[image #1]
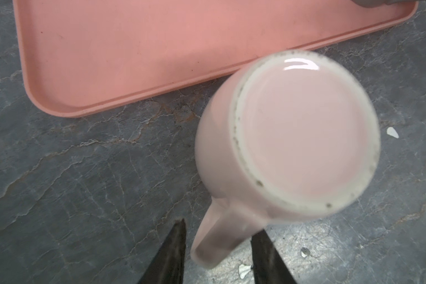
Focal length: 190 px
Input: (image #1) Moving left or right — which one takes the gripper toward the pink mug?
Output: right
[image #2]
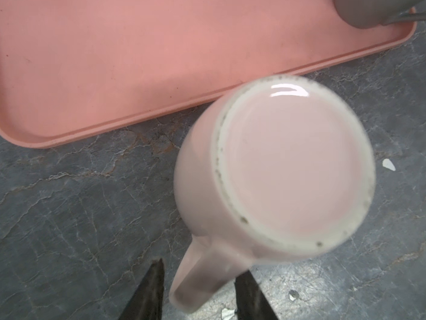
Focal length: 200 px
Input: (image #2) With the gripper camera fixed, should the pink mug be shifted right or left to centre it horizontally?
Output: left
